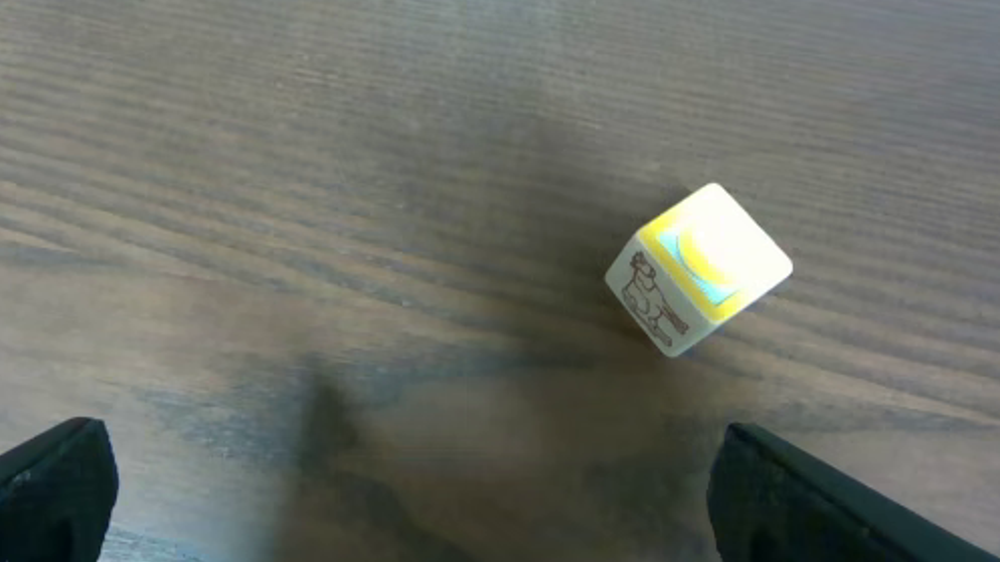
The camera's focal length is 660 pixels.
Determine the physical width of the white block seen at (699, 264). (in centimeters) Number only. 4.1
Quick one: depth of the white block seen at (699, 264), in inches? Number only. 6.4
